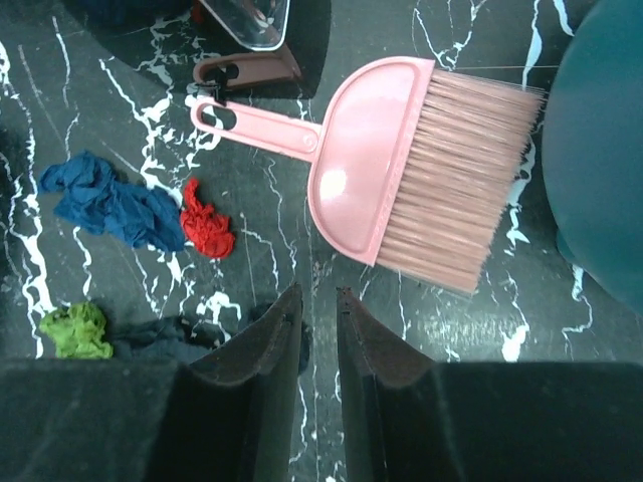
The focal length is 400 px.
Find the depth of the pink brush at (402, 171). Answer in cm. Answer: 22.8
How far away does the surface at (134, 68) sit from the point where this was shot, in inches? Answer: 9.6
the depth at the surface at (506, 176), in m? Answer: 0.223
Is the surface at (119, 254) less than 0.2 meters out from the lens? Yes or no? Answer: No
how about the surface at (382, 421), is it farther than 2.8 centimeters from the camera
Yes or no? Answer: Yes
